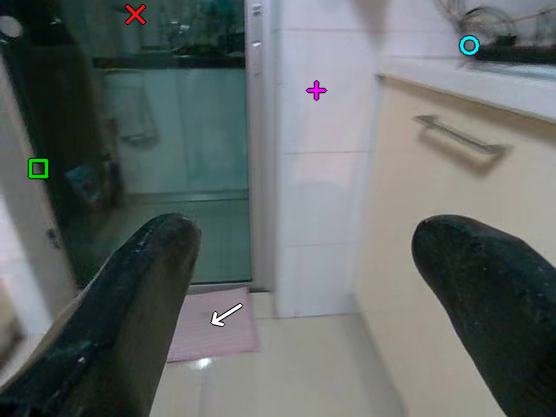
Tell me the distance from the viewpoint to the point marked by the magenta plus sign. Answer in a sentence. Looking through the camera, the point marked by the magenta plus sign is about 33.9in away.
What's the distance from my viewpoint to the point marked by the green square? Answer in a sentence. The camera sees the point marked by the green square at a depth of 40.3in.
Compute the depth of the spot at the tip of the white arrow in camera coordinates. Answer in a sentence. The distance between the lens and the spot at the tip of the white arrow is 42.6in.
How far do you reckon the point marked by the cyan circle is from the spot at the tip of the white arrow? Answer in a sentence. From the point marked by the cyan circle to the spot at the tip of the white arrow it is 39.7in.
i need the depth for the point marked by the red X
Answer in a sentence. The photo places the point marked by the red X at a depth of 35.6in.
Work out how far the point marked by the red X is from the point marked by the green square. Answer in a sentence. The direct distance between the point marked by the red X and the point marked by the green square works out to 20.5in.
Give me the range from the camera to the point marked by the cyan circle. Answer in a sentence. The z-distance from the camera to the point marked by the cyan circle is 31.7in.
